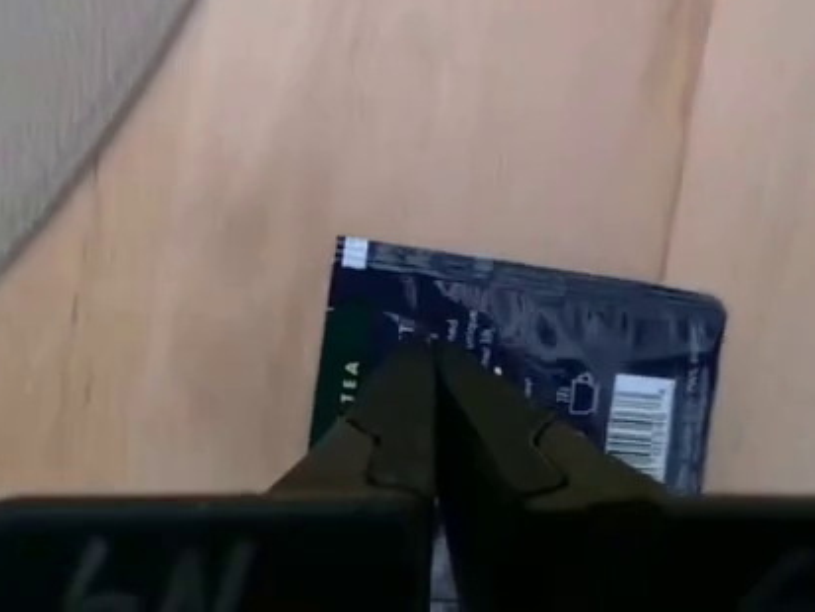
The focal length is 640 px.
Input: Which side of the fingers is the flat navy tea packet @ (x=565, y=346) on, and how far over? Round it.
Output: My estimate is 2 centimeters to the right.
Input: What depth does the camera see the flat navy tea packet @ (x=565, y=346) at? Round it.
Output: The camera is 11 centimeters from the flat navy tea packet @ (x=565, y=346).
